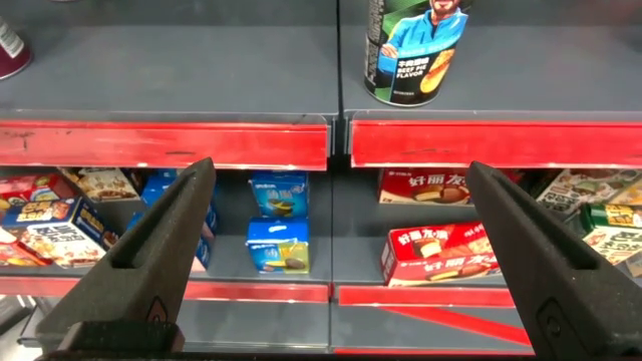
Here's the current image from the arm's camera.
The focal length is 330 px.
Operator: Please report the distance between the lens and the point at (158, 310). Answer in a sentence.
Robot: Looking through the camera, the point at (158, 310) is about 7.9 cm away.
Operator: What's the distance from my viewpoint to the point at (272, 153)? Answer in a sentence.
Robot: The camera is separated from the point at (272, 153) by 29.2 cm.
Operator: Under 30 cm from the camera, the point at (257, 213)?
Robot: No
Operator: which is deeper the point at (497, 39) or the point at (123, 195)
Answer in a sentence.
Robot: Between the point at (497, 39) and the point at (123, 195), the one lying at greater depth is the point at (123, 195).
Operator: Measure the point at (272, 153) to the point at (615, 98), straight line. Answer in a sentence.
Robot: Measured in 3D, the distance from the point at (272, 153) to the point at (615, 98) is 30.6 cm.
